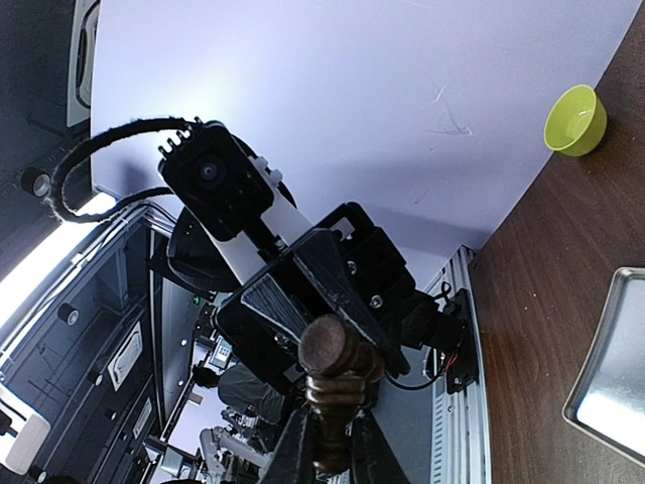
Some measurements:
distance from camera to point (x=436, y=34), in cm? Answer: roughly 46.0 cm
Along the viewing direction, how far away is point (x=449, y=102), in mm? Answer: roughly 522 mm
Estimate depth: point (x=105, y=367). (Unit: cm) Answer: roughly 333.3 cm
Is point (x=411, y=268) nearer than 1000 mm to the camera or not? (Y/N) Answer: Y
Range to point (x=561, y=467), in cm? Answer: roughly 23.4 cm
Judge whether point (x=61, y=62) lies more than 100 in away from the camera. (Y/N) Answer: N
